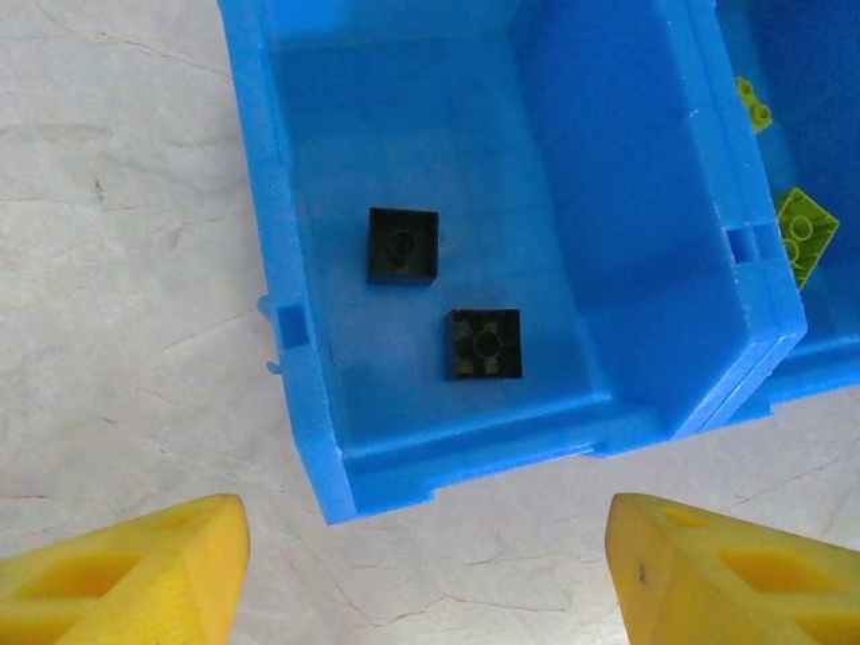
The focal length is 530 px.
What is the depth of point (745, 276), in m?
0.167
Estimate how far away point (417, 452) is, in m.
0.226
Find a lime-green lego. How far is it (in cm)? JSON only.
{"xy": [808, 227], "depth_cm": 27.5}
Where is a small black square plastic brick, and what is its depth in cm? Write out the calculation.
Location: (405, 235)
Endpoints: (401, 283), (405, 209)
Apparent size = sqrt((405 - 401)**2 + (283 - 209)**2) = 74 px
Actual size ~ 3.4 cm
Distance from the camera = focal length * actual size / apparent size = 530 * 3.4 / 74 = 24.4 cm
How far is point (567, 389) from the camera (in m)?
0.262
